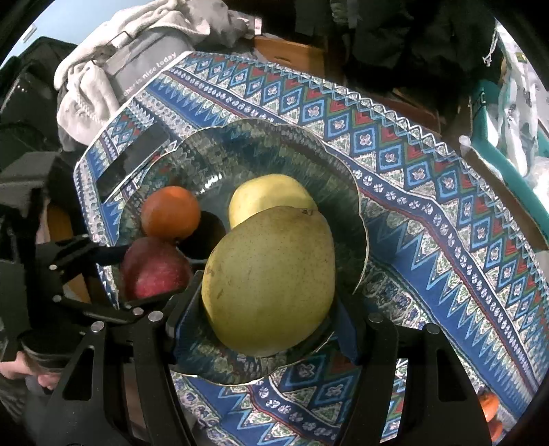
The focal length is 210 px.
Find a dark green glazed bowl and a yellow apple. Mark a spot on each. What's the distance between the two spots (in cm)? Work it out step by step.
Dark green glazed bowl: pixel (240, 147), depth ≈ 24.8 cm
Yellow apple: pixel (264, 191), depth ≈ 15.0 cm
Gap in the image plane ≈ 7.7 cm
Depth gap = 24.8 - 15.0 = 9.8 cm
Distance = √(gap in the image plane² + depth gap²) = √(7.7² + 9.8²) = 12.5 cm
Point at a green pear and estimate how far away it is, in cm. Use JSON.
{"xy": [270, 274], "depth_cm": 7.7}
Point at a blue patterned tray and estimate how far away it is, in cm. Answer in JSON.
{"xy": [428, 219], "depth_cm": 14.0}
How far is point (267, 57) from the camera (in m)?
0.659
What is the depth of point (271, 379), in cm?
13.8
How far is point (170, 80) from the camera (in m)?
0.320
